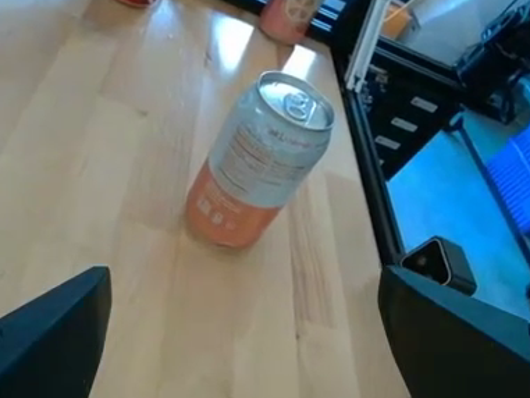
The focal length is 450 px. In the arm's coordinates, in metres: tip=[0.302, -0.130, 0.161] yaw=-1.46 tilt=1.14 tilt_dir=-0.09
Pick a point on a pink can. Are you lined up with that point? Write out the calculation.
Pink can: pixel (258, 160)
Where the gripper would land if it went straight down: below the image
Offset right in the image ≈ 0.057 m
Offset up in the image ≈ 0.146 m
Image right, in the arm's axes = (cos(yaw), sin(yaw)) = (cos(-1.46), sin(-1.46)) = (0.111, -0.994)
Image up, in the arm's axes = (-sin(yaw), cos(yaw)) = (0.994, 0.111)
Move = offset right × image right + offset up × image up = 0.057 × (0.111, -0.994) + 0.146 × (0.994, 0.111) = (0.151, -0.040) m
Target = tip + move = (0.302, -0.130) + (0.151, -0.040) = (0.453, -0.170) m
Length of the move = √(0.151² + (-0.040)²) = 0.156 m
Lined up (within 0.02 m)? 0.156 ≥ 0.02, so no
